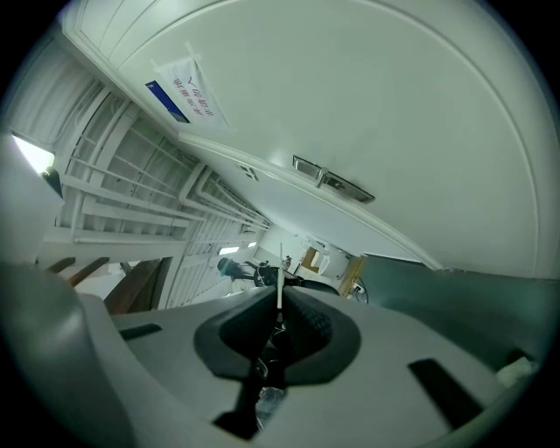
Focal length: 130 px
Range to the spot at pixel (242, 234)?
about 3.84m
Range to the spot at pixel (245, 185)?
about 1.39m
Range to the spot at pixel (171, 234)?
about 1.59m
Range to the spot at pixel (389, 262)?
about 1.07m
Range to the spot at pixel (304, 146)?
about 0.37m
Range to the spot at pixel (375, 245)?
about 1.00m
